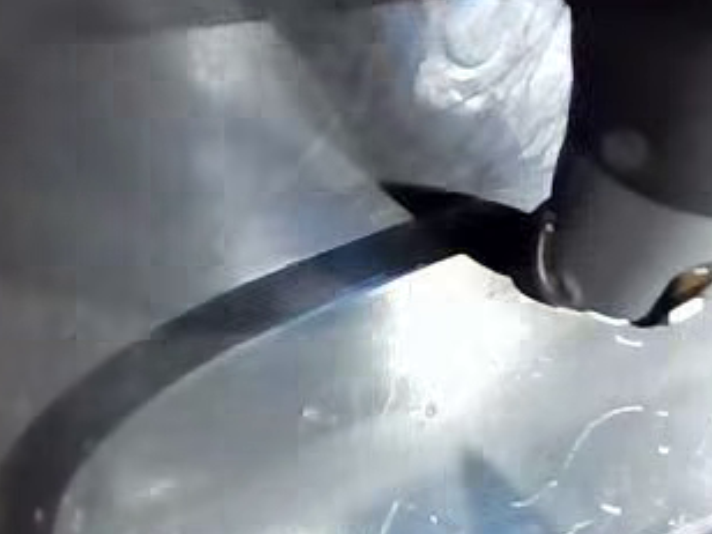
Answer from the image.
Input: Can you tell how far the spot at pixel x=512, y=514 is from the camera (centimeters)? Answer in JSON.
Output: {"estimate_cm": 10.4}
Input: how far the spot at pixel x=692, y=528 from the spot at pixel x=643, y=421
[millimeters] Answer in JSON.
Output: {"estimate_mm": 77}
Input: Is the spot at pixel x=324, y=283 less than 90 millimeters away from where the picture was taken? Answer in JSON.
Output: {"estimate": false}
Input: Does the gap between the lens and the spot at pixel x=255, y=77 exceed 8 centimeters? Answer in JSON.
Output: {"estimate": true}
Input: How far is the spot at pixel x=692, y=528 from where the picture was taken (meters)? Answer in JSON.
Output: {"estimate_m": 0.176}
